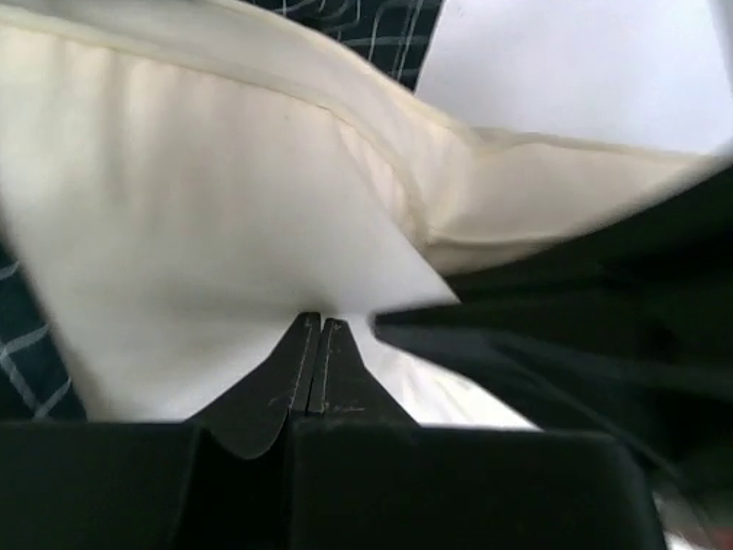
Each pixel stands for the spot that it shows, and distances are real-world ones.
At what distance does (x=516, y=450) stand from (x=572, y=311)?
92 mm

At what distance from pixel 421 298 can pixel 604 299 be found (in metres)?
0.050

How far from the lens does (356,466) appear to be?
0.033 m

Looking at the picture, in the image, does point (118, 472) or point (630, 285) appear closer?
point (118, 472)

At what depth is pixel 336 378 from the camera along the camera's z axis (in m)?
0.099

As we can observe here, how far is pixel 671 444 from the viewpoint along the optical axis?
0.412 feet

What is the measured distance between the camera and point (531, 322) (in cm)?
12.5

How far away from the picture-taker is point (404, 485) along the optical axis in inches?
1.28

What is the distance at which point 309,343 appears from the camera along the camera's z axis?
0.391 ft

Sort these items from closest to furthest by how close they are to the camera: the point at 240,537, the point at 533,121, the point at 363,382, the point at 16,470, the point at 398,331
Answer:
1. the point at 16,470
2. the point at 240,537
3. the point at 363,382
4. the point at 398,331
5. the point at 533,121

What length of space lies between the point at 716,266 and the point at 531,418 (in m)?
0.065

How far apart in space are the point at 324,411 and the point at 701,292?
0.070 meters

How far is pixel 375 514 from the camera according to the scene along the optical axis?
1.23 inches

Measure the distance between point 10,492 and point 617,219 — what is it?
4.70 inches

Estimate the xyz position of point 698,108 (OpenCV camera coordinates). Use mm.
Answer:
(290, -146, 506)

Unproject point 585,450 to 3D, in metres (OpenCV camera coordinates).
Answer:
(0.013, 0.010, 0.034)

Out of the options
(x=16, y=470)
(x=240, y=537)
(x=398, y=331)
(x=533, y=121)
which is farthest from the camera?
(x=533, y=121)

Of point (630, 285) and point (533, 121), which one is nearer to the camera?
point (630, 285)

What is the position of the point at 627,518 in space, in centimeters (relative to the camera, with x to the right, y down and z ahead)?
(1.4, 1.3, 3.2)

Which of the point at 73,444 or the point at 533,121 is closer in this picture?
the point at 73,444

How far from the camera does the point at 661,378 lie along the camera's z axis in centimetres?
11.2

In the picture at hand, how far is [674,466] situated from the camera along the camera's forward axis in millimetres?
126
